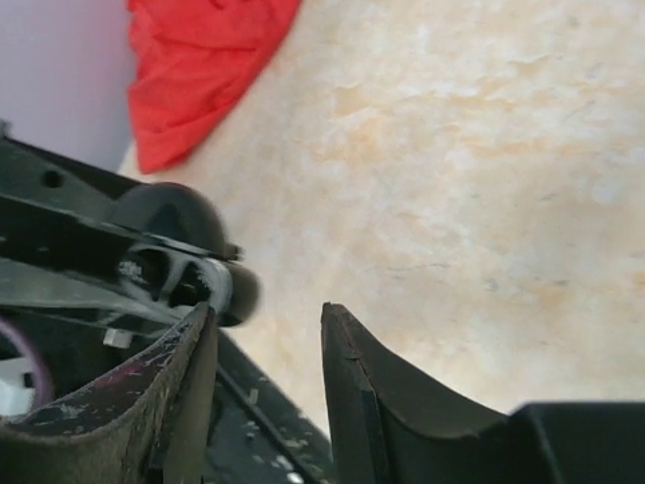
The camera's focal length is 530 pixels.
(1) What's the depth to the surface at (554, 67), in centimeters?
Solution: 34.7 centimeters
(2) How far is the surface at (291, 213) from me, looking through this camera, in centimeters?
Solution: 47.2 centimeters
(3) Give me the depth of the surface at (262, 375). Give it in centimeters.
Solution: 46.2 centimeters
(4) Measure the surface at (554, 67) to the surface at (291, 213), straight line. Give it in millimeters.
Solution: 234 millimeters
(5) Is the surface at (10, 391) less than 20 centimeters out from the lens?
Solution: nope
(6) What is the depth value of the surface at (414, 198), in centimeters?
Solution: 39.5 centimeters
